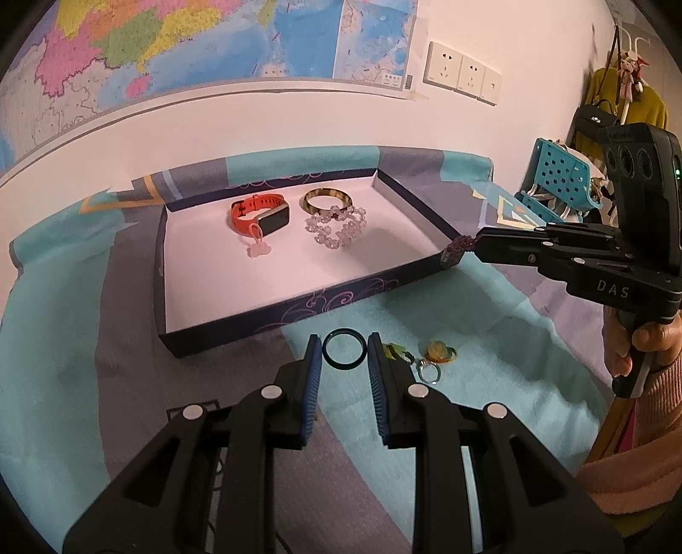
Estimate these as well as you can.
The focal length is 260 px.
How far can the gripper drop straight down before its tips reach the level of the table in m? 0.054
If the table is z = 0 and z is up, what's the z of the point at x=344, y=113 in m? 0.093
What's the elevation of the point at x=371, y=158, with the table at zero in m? 0.019
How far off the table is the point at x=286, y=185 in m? 0.018
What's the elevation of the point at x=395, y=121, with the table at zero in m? 0.085
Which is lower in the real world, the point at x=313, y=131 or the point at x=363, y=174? point at x=363, y=174
